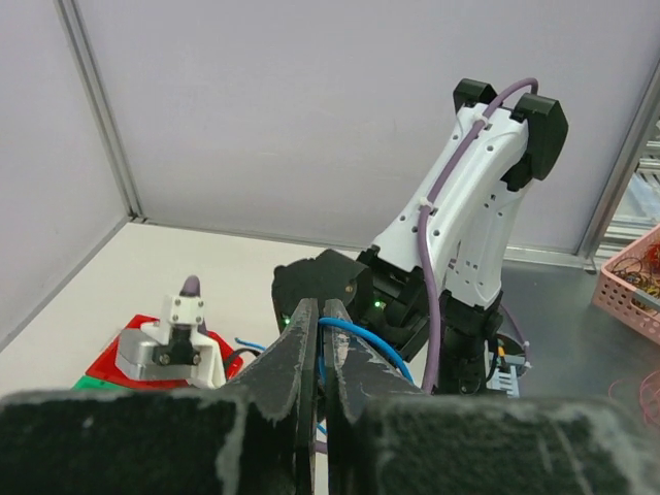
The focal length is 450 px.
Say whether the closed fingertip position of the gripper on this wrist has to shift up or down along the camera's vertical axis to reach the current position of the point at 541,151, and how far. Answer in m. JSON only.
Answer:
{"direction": "up", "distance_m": 0.113}

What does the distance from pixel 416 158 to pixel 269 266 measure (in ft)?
1.182

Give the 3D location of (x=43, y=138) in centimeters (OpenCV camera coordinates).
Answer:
(-52.4, -19.9, 80.5)

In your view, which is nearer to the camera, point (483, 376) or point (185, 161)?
point (483, 376)

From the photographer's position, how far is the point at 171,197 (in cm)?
104.8

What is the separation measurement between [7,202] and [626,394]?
1.037 m

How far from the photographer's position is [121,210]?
1.048 m

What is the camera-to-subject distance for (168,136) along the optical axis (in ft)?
3.112

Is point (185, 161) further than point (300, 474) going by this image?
Yes

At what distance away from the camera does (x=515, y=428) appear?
0.105 ft

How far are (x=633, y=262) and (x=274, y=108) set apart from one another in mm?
725

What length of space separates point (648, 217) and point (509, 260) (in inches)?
15.60

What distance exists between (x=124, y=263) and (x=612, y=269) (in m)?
0.924

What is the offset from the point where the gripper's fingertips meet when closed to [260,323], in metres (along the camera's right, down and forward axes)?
(-0.119, 0.114, 0.631)

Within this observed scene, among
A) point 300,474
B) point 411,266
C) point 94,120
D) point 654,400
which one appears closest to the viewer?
point 300,474

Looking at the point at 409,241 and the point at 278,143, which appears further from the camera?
the point at 278,143

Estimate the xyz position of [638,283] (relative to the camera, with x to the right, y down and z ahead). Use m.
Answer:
(0.543, 0.063, 0.781)

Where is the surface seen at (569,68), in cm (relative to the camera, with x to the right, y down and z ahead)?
(38.8, -29.0, 72.0)

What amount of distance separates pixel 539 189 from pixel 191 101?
0.705 m

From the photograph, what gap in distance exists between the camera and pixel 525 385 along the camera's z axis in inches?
26.95

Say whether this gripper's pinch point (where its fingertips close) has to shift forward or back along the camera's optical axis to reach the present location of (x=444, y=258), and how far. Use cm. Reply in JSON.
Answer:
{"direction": "forward", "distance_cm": 23.2}

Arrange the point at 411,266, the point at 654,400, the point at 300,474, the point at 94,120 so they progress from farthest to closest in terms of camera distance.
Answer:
the point at 94,120
the point at 654,400
the point at 411,266
the point at 300,474

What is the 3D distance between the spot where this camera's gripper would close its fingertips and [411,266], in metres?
0.229

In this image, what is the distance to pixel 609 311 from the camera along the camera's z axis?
779mm

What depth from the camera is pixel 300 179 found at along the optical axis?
0.949 m

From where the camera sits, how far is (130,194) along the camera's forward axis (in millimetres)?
1051

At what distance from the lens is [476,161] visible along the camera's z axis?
39.6 centimetres
